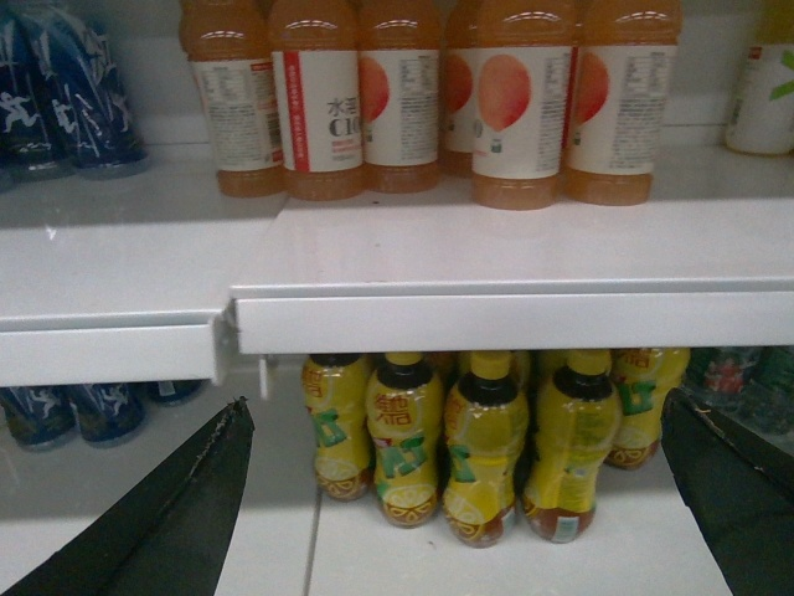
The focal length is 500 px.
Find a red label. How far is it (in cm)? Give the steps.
Location: (293, 77)
Edge pixels: (290, 53), (303, 170)
Apparent size = sqrt((303 - 290)**2 + (170 - 53)**2) = 118 px
Real size ~ 8.0 cm
Depth = focal length * real size / apparent size = 500 * 8.0 / 118 = 33.9 cm
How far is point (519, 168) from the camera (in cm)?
34.1
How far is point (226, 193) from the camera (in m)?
0.435
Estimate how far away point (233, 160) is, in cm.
41.1
